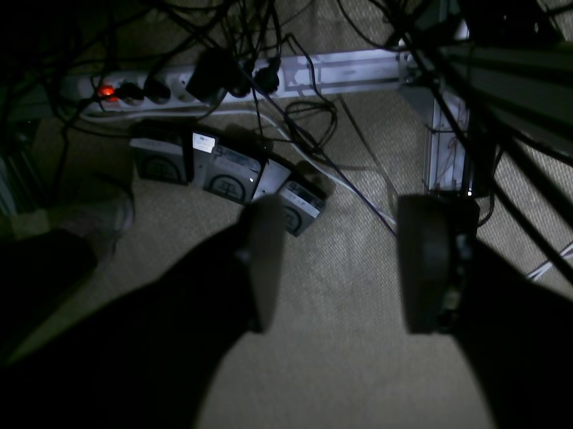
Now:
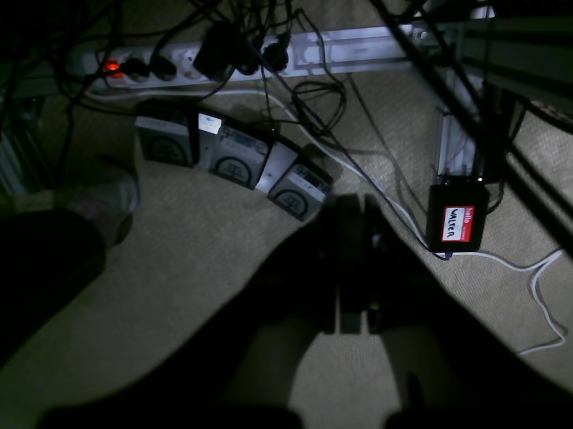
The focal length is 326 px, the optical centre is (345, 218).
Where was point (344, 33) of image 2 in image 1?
[333, 56]
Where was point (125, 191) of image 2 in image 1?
[121, 209]
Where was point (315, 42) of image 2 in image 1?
[305, 65]
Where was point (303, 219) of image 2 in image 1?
[297, 234]
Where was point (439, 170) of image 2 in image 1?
[429, 185]
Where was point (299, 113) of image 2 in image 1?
[291, 132]
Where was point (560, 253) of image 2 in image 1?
[550, 264]
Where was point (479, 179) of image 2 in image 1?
[469, 193]
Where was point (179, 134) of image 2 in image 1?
[173, 153]
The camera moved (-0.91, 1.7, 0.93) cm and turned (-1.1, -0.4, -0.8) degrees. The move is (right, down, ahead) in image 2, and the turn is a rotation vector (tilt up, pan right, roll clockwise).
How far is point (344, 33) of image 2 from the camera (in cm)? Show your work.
Same point in image 1: (333, 56)
Lens distortion: small
Without the rotation = (333, 56) rotated by (1.1, 0.4, 0.8) degrees = (338, 48)
Shift in y = 48 − 33 = 15 px
Pixels from centre = 48 − 218 = -170 px
Depth = (focal length × move down − pixels from centre × move ahead) ÷ shift = (326 × 1.7 − (-170) × 0.93) ÷ 15 = (554.2 − (-158.1)) ÷ 15 = 712.3 ÷ 15 = 47.5 cm
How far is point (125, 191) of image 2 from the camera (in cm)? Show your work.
Same point in image 1: (121, 209)
Lens distortion: small
Without the rotation = (121, 209) rotated by (1.1, 0.4, 0.8) degrees = (124, 200)
Shift in y = 200 − 191 = 9 px, too small to triangulate
Depth by eye ≈ 63.6 cm
